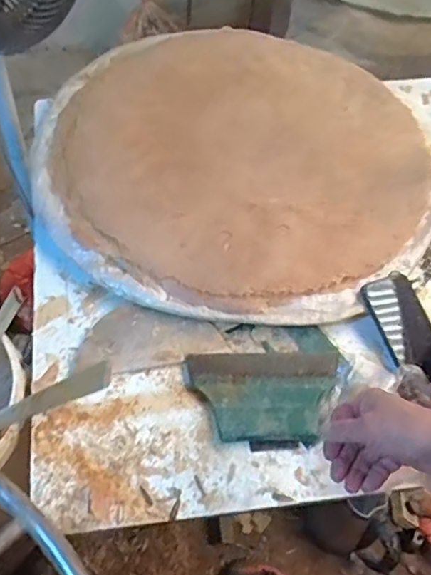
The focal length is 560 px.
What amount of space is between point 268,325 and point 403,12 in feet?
4.432

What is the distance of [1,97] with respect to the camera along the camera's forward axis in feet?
3.638

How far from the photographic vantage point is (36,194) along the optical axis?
2.908 feet

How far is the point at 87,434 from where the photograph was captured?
0.686 m

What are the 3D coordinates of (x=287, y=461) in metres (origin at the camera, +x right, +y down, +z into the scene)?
(0.089, 0.216, 0.688)

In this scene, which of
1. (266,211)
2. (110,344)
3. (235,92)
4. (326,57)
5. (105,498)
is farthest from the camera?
(326,57)

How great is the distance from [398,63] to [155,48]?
1129 mm

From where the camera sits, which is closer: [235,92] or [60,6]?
[60,6]

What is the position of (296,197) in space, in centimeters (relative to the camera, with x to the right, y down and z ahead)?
(12.7, -14.2, 88.8)

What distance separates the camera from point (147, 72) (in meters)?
1.035

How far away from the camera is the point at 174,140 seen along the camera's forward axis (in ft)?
3.073

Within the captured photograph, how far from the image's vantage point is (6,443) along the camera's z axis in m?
0.685

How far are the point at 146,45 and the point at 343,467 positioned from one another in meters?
0.894

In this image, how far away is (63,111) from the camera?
99.5 cm

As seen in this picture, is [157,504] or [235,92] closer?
[157,504]

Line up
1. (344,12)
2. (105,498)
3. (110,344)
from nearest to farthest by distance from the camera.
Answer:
(105,498), (110,344), (344,12)

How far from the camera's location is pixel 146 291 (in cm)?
78.7

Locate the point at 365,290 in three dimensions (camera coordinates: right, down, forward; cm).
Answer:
(21.4, 0.4, 80.7)

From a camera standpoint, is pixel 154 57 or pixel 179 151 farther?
pixel 154 57

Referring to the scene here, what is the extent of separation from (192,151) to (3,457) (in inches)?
21.84

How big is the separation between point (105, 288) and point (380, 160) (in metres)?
0.510

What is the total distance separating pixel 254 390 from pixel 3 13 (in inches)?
26.20

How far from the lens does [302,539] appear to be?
126.1cm
